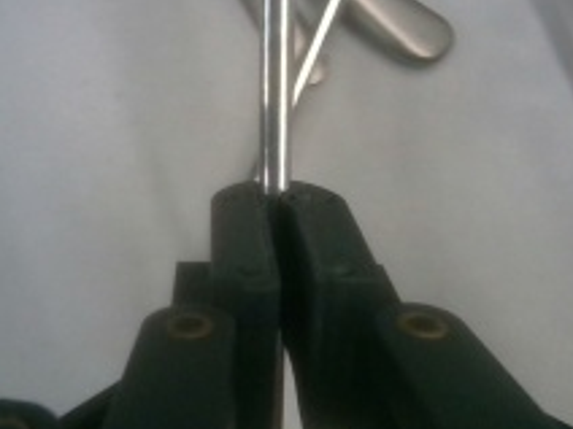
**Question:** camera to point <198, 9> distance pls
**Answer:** roughly 17.8 centimetres

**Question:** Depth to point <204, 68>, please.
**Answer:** roughly 17.6 centimetres

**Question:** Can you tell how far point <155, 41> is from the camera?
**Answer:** roughly 17.5 centimetres

